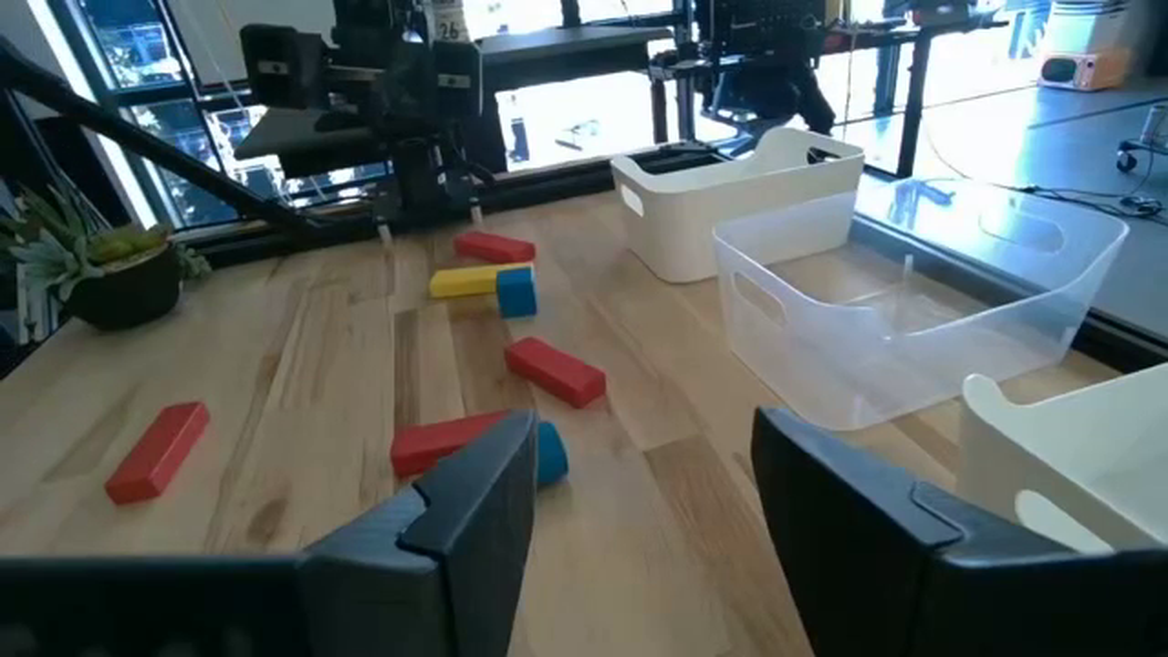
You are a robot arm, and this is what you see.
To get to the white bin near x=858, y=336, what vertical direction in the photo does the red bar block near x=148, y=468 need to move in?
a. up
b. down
a
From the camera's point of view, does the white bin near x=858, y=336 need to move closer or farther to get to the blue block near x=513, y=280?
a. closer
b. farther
b
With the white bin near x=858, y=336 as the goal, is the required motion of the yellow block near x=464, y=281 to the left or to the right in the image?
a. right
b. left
a
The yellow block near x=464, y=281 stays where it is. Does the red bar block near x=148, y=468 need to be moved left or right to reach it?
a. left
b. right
b
